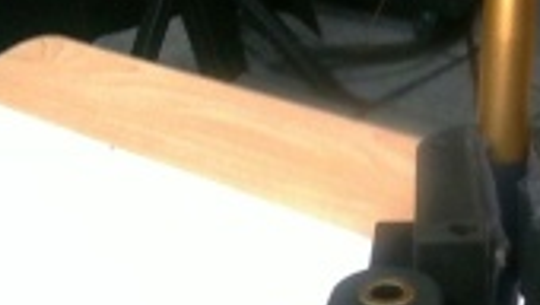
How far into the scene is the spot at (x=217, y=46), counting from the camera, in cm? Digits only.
156

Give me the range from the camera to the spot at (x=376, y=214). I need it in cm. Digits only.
36

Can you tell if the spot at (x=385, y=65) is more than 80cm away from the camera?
Yes.

